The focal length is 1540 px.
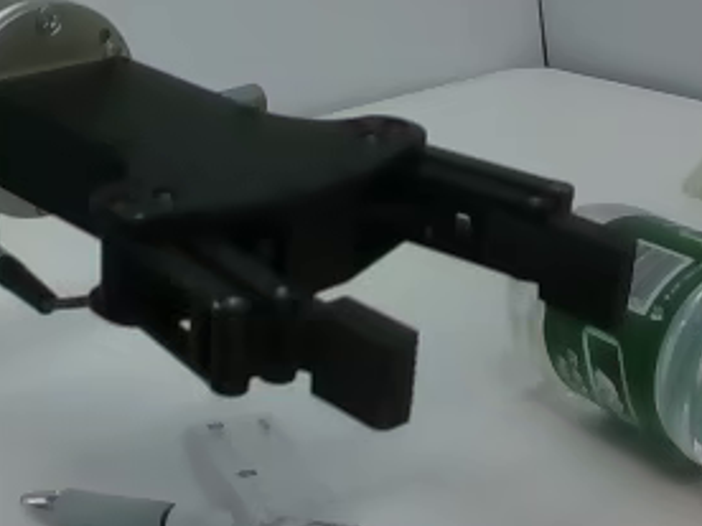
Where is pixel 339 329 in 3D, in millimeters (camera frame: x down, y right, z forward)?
(11, -2, 265)

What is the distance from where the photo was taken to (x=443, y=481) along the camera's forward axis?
460mm

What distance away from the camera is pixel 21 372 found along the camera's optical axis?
0.585 metres

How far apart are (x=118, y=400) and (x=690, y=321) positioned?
22.0 centimetres

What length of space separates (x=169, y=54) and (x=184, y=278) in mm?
612

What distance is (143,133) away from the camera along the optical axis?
1.049 feet

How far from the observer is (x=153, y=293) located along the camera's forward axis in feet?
0.925

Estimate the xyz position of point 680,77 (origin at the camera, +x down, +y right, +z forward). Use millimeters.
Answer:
(-101, 178, 853)

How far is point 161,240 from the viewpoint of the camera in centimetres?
28.6

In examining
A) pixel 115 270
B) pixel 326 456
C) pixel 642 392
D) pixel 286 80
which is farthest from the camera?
pixel 286 80

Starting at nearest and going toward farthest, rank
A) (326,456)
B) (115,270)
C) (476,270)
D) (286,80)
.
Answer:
(115,270) < (326,456) < (476,270) < (286,80)

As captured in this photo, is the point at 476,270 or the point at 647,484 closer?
the point at 647,484

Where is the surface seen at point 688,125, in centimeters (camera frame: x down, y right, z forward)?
(-7.0, 16.9, 79.5)

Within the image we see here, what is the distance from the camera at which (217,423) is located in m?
0.515

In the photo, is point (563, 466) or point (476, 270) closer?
point (563, 466)

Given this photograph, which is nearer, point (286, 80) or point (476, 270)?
point (476, 270)

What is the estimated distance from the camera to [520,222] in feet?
1.055

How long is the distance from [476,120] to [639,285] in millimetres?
435

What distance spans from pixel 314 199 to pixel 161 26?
584mm

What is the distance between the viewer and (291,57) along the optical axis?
902mm

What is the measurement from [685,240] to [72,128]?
19.7 cm

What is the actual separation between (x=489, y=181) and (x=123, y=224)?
0.272 ft

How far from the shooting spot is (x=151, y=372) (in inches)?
22.41
